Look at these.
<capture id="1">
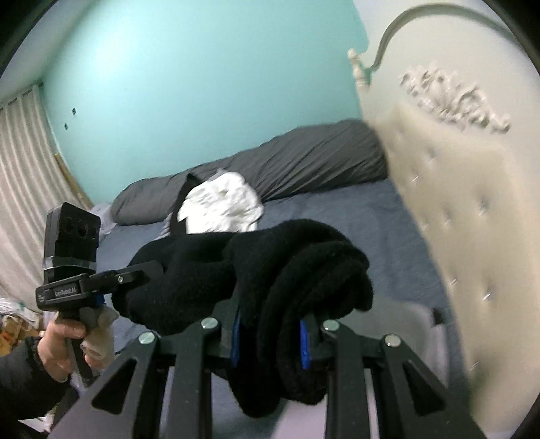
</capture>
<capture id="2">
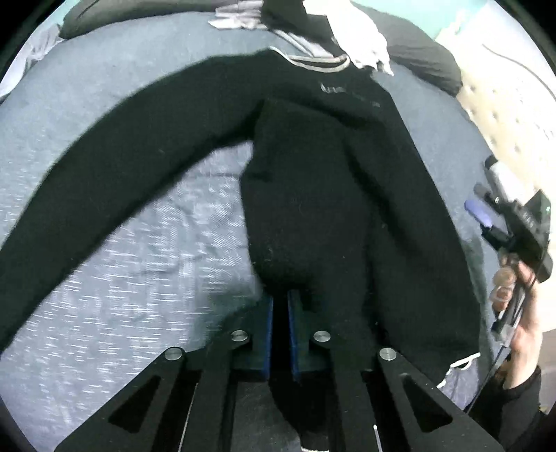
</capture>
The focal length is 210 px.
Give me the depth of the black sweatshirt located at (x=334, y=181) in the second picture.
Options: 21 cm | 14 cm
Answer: 21 cm
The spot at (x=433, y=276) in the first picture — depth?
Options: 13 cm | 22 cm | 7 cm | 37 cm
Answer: 37 cm
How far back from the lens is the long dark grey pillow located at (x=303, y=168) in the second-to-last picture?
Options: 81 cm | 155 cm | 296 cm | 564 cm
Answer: 81 cm
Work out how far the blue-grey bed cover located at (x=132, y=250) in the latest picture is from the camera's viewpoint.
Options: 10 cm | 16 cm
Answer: 16 cm
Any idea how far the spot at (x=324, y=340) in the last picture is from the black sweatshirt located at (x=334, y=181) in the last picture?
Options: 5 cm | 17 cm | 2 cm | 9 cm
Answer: 17 cm
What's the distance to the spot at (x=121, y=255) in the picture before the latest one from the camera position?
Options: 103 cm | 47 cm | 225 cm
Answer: 103 cm
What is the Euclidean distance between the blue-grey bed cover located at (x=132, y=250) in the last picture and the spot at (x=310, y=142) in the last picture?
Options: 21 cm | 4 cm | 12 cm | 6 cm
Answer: 21 cm
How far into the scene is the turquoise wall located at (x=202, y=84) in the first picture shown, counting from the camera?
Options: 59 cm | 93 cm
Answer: 93 cm
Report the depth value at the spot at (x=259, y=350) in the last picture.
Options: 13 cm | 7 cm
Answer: 7 cm
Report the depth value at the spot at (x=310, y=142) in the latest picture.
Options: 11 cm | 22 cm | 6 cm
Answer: 22 cm
